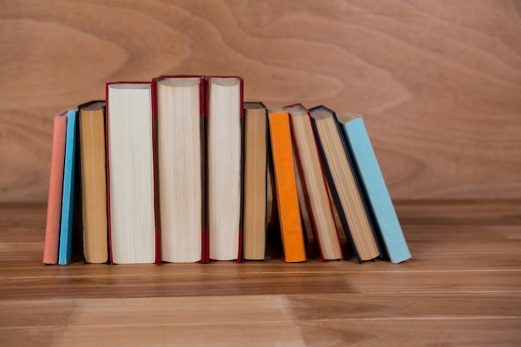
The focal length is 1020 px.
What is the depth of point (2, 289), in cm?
118.0
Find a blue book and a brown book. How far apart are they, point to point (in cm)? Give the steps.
Blue book: at (344, 185), depth ≈ 129.6 cm
Brown book: at (94, 181), depth ≈ 126.9 cm
Gap in the image plane ≈ 31.4 cm
Depth gap = 129.6 - 126.9 = 2.7 cm
Distance = √(gap in the image plane² + depth gap²) = √(31.4² + 2.7²) = 31.5 cm
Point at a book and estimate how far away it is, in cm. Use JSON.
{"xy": [181, 166], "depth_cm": 126.6}
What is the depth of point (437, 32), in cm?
165.4
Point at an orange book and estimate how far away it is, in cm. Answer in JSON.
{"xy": [286, 186], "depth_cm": 129.2}
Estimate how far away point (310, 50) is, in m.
1.63
